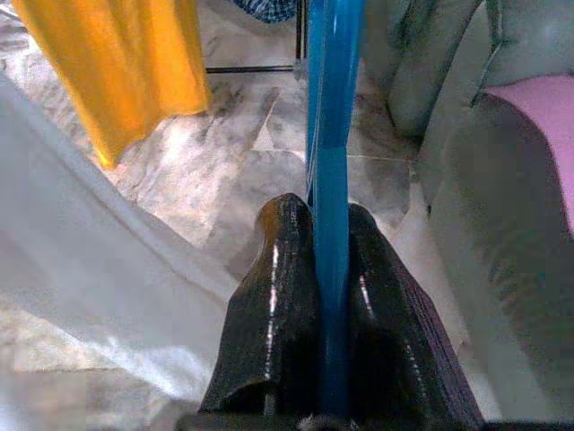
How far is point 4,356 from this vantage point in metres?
0.745

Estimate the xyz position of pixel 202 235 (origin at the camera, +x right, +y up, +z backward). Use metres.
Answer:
(-0.217, -0.059, -0.914)

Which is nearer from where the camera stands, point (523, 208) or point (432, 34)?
point (523, 208)

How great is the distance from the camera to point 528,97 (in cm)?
56.6

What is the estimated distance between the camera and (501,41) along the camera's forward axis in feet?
1.997

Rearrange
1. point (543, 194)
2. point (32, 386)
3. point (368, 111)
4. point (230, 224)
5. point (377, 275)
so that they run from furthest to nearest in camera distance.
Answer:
1. point (368, 111)
2. point (230, 224)
3. point (32, 386)
4. point (543, 194)
5. point (377, 275)

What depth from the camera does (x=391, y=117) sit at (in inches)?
46.27

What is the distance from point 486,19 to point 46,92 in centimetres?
126.1

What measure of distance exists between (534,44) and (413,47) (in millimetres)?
418

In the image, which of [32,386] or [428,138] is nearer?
[32,386]

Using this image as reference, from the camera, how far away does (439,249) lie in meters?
0.892

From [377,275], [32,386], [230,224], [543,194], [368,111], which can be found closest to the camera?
[377,275]

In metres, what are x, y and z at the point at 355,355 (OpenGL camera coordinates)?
(0.011, -0.024, -0.061)

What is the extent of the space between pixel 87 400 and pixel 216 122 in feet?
2.599

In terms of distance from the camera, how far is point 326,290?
0.214ft

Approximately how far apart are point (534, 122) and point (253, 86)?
900 millimetres

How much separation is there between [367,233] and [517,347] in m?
0.678

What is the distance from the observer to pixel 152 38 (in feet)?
2.710

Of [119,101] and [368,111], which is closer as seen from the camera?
[119,101]

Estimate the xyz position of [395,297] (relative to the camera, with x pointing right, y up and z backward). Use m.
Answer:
(0.018, -0.014, -0.061)

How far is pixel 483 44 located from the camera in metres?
0.667

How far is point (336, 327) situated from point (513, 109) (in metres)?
0.635

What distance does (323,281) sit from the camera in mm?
66
